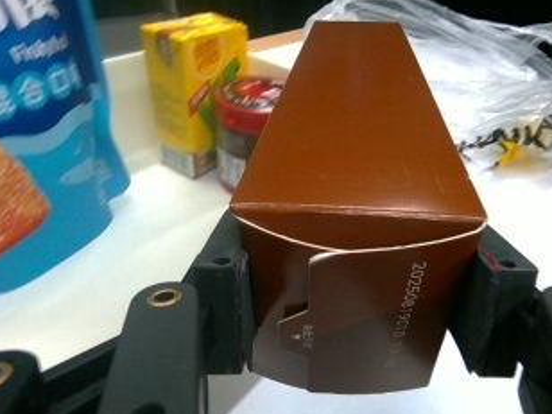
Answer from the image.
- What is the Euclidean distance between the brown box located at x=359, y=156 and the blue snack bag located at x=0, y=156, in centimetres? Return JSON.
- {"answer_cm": 18.0}
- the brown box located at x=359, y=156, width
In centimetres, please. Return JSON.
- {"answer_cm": 5.1}
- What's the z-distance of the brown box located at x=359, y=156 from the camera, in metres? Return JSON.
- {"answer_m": 0.092}
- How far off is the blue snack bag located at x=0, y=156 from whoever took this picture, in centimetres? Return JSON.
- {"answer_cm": 17.9}
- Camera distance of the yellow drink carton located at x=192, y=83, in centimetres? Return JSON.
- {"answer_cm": 26.5}
